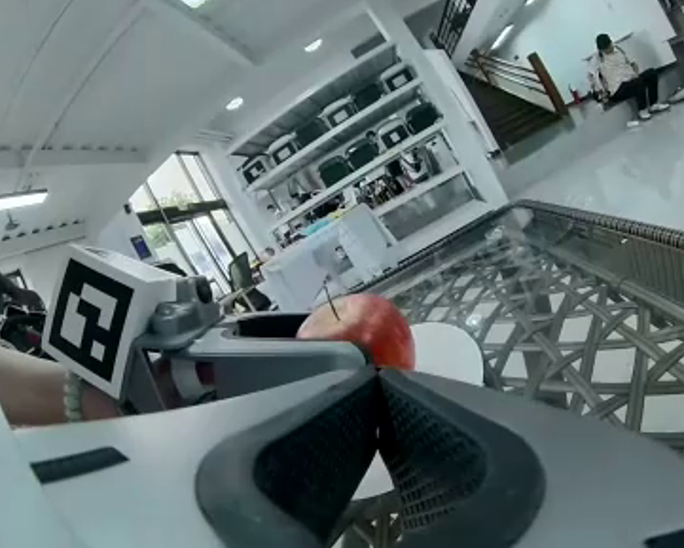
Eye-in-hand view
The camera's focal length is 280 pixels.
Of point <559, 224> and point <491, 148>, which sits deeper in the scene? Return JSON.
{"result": "point <491, 148>"}

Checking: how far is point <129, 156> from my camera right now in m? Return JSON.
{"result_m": 3.14}

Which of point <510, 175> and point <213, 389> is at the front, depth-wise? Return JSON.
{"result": "point <213, 389>"}

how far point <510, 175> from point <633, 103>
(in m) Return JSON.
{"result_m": 1.90}

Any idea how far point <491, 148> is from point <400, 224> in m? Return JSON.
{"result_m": 2.54}

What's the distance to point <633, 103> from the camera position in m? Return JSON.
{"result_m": 1.95}

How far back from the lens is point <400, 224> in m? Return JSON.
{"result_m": 3.42}

